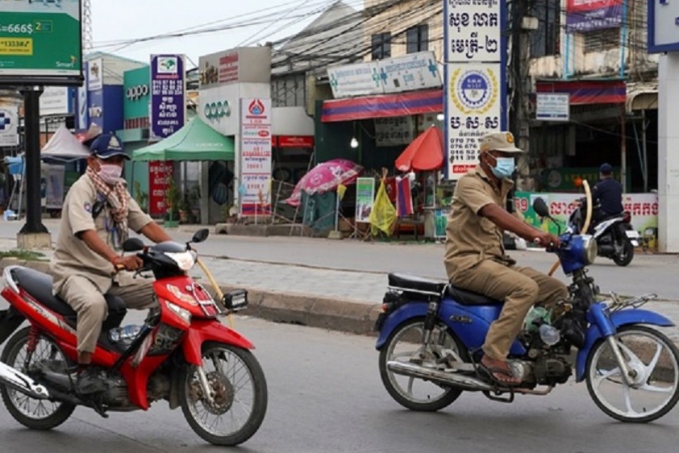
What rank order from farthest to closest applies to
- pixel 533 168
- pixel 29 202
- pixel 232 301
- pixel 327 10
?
pixel 327 10 > pixel 533 168 > pixel 29 202 > pixel 232 301

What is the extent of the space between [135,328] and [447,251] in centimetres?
197

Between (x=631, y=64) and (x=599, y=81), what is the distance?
473 centimetres

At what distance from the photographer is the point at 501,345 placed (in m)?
6.91

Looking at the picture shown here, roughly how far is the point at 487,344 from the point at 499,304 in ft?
0.92

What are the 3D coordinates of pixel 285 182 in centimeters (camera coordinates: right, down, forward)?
(-161, -132, 3522)

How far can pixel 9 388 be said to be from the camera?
7126 millimetres

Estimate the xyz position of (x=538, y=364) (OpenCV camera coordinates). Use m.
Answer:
(1.18, 0.82, 6.99)

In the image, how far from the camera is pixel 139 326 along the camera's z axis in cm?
670

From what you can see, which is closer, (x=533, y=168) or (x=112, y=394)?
(x=112, y=394)

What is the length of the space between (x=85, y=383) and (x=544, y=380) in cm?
269

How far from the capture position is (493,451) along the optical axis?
6410 mm

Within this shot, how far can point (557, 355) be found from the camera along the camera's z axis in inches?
277

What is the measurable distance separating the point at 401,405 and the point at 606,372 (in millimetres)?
1429

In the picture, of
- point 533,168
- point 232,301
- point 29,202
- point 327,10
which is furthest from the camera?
point 327,10

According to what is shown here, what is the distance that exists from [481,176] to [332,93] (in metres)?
25.5

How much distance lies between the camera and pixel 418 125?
100ft

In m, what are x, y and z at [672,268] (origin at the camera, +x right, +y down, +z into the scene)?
(5.33, 0.68, 18.79)

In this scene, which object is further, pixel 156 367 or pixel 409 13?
pixel 409 13

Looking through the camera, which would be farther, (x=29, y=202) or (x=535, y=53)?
(x=535, y=53)

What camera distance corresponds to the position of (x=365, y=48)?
3869 cm

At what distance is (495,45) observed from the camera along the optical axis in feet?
79.2

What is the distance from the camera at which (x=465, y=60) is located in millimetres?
24154
